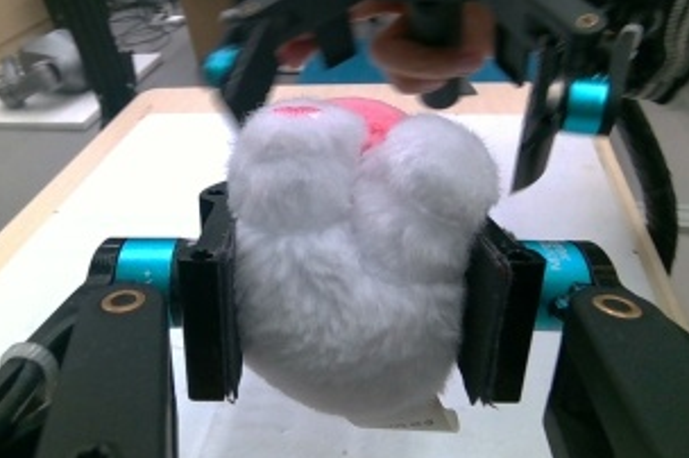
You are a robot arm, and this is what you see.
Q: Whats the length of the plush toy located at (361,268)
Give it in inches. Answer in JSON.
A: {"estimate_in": 2.3}
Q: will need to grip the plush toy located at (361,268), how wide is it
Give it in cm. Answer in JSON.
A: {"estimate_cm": 3.8}
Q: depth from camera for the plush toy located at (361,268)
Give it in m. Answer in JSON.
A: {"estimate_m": 0.079}
